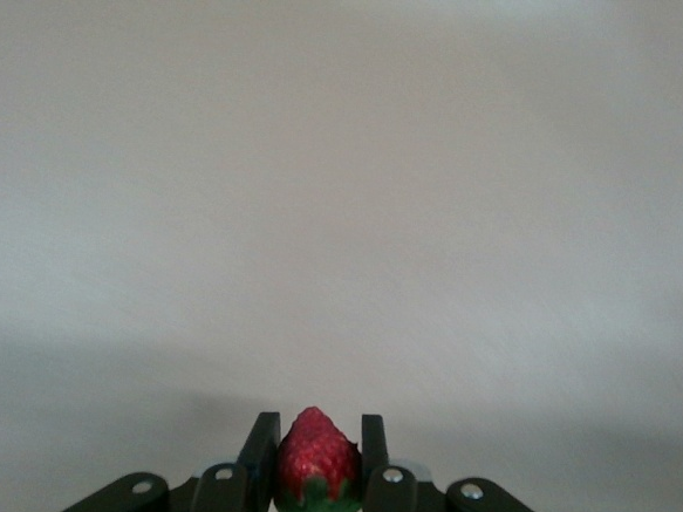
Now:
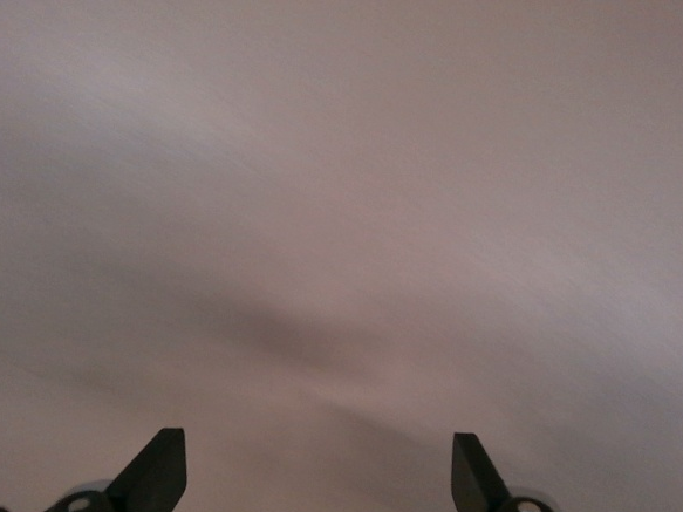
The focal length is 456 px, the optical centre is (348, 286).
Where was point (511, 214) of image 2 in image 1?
[156, 200]
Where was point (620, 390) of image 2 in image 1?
[298, 329]
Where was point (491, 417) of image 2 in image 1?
[184, 387]
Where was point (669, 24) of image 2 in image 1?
[243, 41]
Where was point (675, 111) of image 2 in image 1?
[269, 97]
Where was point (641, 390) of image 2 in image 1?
[317, 324]
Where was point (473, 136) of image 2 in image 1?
[108, 146]
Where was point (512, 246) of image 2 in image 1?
[163, 226]
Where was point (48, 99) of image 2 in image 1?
out of view
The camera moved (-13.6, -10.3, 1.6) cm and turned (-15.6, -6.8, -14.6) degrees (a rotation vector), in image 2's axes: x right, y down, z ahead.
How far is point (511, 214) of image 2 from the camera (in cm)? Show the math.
Same point in image 1: (156, 200)
Lens distortion: small
Without the rotation = (156, 200) rotated by (15.6, 6.8, 14.6) degrees = (245, 25)
Disparity in x = 245 − 511 = -266 px
Pixels from centre = 245 − 348 = -103 px
Depth = (focal length × move right − pixels from centre × move ahead) / disparity = (456 × (-13.6) − (-103) × 1.6) / (-266) = (-6201.6 − (-164.8)) / (-266) = -6036.8 / (-266) = 22.7 cm
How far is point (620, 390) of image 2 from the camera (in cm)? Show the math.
Same point in image 1: (298, 329)
Lens distortion: small
Without the rotation = (298, 329) rotated by (15.6, 6.8, 14.6) degrees = (358, 198)
Disparity in x = 358 − 620 = -262 px
Pixels from centre = 358 − 348 = 10 px
Depth = (focal length × move right − pixels from centre × move ahead) / disparity = (456 × (-13.6) − 10 × 1.6) / (-262) = (-6201.6 − 16) / (-262) = -6217.6 / (-262) = 23.7 cm
